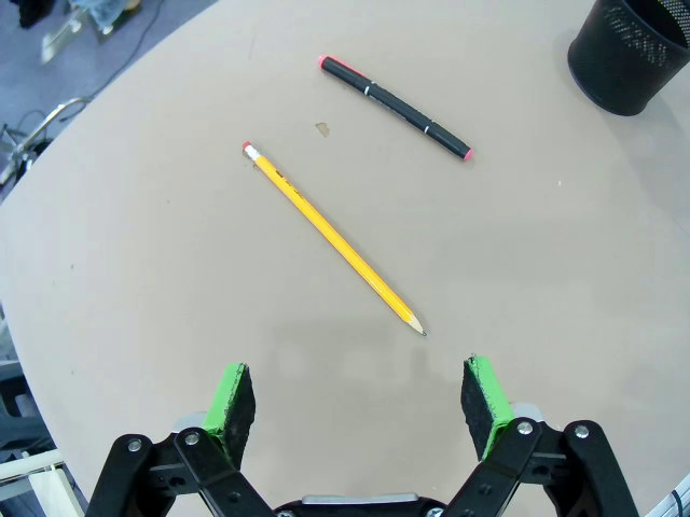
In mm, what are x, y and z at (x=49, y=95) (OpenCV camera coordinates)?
(-1559, -889, 1492)

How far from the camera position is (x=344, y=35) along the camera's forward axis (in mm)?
275

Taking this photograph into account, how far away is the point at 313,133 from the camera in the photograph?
0.880 ft

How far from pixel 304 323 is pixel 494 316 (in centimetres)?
12.4

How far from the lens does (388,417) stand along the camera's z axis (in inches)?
9.40

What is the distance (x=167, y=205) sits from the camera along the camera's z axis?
0.28 metres

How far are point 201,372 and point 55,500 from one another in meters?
1.25

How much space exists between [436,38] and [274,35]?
13.2 centimetres

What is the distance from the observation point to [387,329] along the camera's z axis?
9.67 inches

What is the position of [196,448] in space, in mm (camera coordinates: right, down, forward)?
(-38, 48, 89)

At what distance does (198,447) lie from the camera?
0.09 metres

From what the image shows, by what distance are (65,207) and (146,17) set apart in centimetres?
176.9

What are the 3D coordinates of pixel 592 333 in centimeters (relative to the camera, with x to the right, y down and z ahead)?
(16.7, 4.7, 22.4)

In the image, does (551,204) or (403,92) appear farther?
(403,92)

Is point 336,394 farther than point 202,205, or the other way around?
point 202,205

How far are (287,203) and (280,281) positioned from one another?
54 millimetres

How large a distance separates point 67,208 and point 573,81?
44.9cm

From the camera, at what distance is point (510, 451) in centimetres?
8.2

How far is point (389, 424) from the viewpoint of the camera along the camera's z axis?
0.781 feet

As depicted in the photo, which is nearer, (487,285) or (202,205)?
(487,285)

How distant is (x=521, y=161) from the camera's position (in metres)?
0.24
